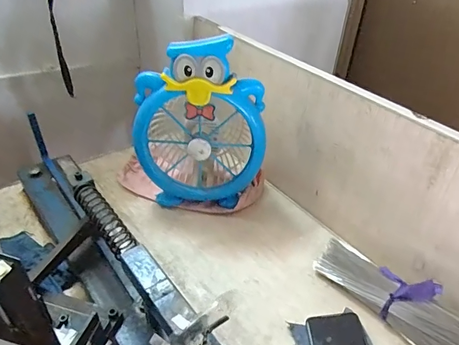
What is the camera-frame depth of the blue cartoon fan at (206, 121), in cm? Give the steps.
Edges: (225, 34), (225, 209)
Real size parallel to the image plane ≈ 31.6 cm
Size in pixels = 209 − 34 = 175 px
Focal length ≈ 390 px
Depth = focal length × real size ÷ size in pixels = 390 × 31.6 ÷ 175 = 70.4 cm
